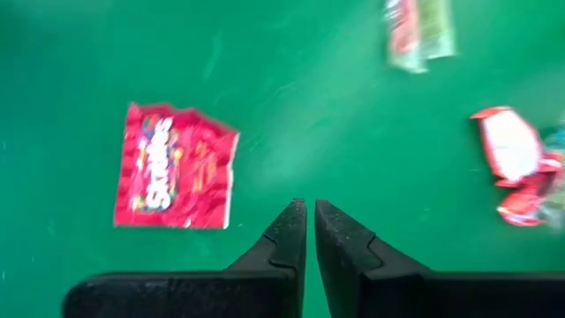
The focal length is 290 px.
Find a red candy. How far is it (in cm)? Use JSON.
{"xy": [179, 145], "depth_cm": 19.6}
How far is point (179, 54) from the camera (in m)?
0.201
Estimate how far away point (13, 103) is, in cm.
17.5
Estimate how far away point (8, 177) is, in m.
0.173
